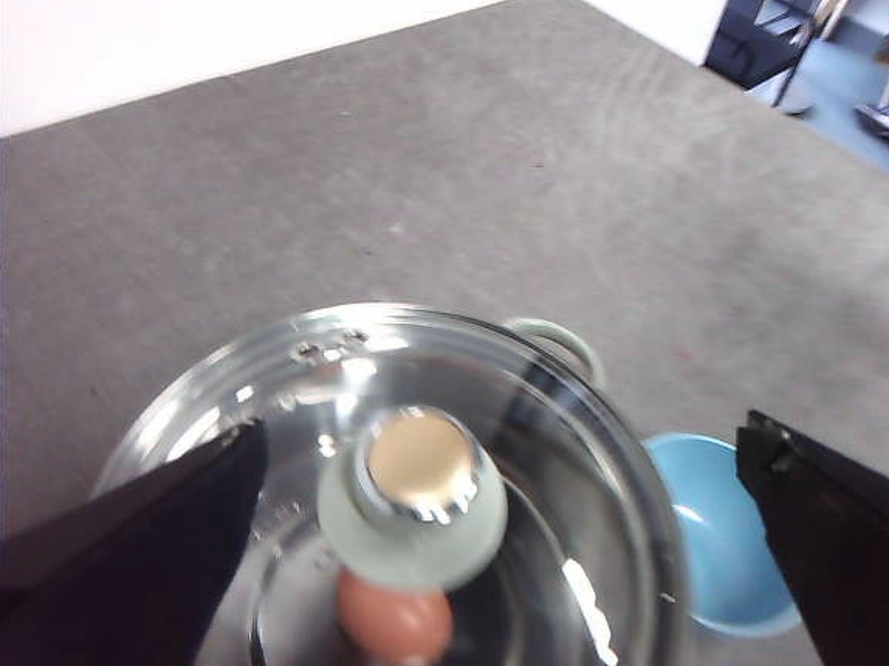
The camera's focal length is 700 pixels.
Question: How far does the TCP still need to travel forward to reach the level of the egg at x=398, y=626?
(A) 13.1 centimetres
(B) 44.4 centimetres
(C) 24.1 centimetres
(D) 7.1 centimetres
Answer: A

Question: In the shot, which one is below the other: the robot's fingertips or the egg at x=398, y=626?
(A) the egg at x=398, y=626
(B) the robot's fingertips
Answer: A

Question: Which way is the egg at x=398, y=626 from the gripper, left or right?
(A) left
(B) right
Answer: A

